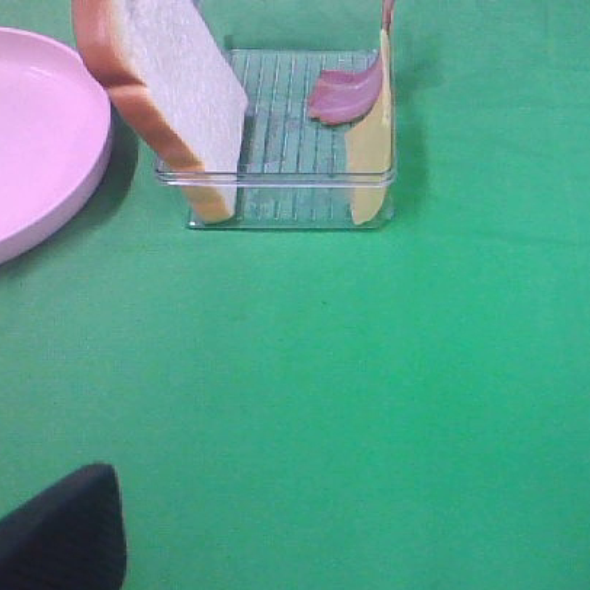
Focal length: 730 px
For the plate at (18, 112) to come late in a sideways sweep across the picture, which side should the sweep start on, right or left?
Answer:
right
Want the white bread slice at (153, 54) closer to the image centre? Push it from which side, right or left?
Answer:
left
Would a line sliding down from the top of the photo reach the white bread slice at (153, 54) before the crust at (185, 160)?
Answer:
yes
